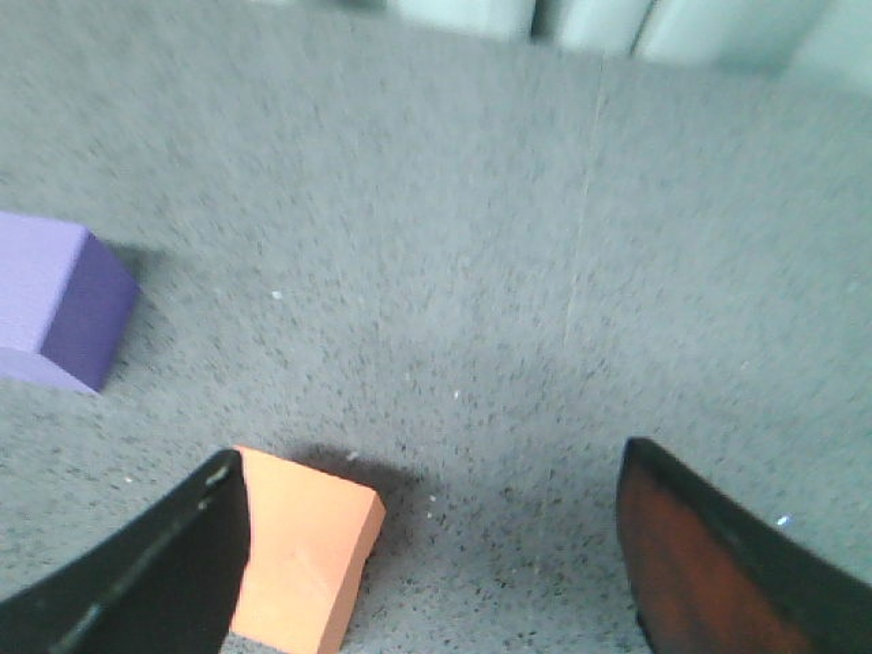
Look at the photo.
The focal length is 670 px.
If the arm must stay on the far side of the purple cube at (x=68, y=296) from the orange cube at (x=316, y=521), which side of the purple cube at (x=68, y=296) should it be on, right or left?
Left.
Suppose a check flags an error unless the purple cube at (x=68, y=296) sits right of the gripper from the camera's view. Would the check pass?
No.
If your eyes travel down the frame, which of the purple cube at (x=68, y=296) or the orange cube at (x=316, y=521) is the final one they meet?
The orange cube.
